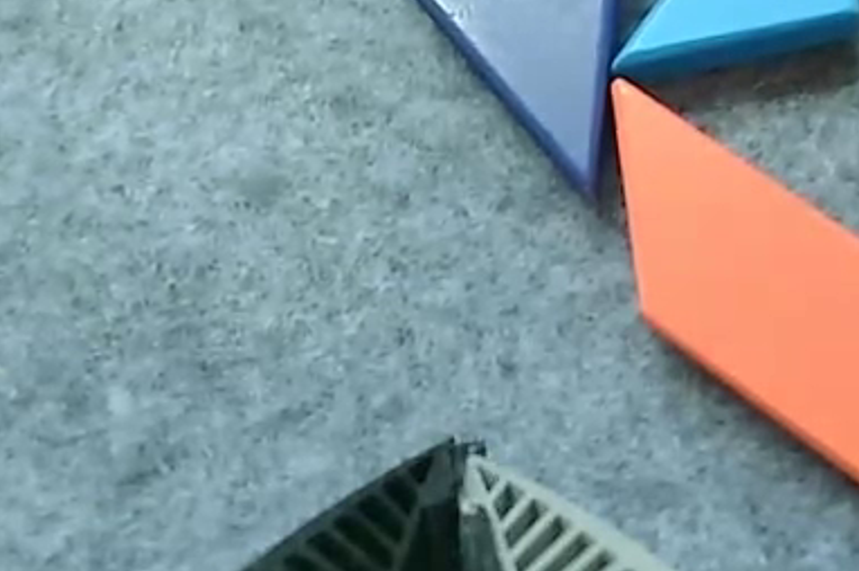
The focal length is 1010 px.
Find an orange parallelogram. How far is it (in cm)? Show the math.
Pixel: (754, 282)
Endpoints: (730, 388), (849, 229)
Apparent size = √((849 − 730)² + (388 − 229)²) = 199 px
True size ≈ 2.6 cm
Depth = focal length × true size / apparent size = 1010 × 2.6 / 199 = 13.2 cm
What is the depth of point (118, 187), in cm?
16.5
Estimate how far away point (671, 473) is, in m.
0.14
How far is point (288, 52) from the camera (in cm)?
16.3
